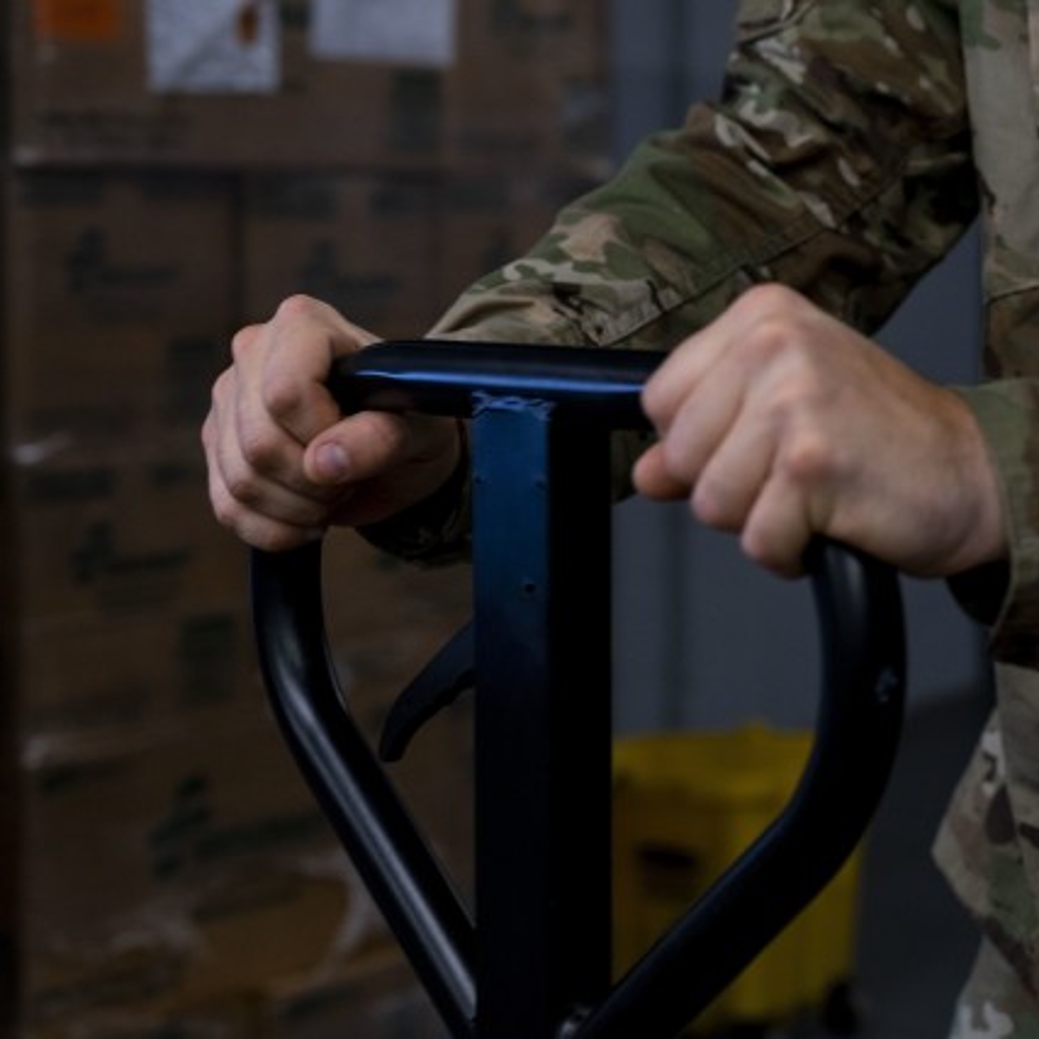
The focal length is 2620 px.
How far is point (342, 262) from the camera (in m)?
3.19
